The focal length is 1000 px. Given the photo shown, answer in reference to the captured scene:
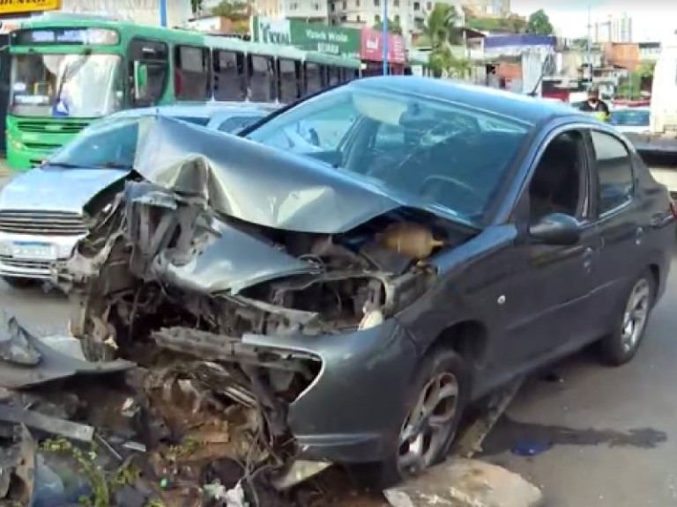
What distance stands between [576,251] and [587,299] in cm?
44

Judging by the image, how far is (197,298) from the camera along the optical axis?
4.93 metres

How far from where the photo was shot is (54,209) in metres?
8.98

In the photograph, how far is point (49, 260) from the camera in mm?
9023

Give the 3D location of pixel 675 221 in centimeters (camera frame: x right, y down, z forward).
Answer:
(268, -26, 800)

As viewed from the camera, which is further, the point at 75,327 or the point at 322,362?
the point at 75,327

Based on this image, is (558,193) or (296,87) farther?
(296,87)

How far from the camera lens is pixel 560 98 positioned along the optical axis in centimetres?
5147

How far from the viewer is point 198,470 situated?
180 inches

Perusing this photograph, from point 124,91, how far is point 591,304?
1195cm

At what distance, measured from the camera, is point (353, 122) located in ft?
20.0

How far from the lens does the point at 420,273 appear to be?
4633mm

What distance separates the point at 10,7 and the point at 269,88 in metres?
12.2

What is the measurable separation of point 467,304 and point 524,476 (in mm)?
1069

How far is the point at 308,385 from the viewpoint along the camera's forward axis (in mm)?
4359

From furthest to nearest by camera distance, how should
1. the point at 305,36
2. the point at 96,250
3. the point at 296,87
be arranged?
the point at 305,36 > the point at 296,87 > the point at 96,250

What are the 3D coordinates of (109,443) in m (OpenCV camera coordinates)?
(-1.00, 0.83, 4.39)

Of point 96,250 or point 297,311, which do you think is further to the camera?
point 96,250

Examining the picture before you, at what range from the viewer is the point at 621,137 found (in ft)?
23.2

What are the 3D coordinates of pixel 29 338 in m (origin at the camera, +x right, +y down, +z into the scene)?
(-1.50, 0.41, 4.88)

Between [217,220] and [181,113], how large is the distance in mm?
6847

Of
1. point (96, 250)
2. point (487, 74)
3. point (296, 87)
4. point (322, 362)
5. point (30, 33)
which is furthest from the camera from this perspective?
point (487, 74)

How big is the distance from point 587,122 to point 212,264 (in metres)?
3.00
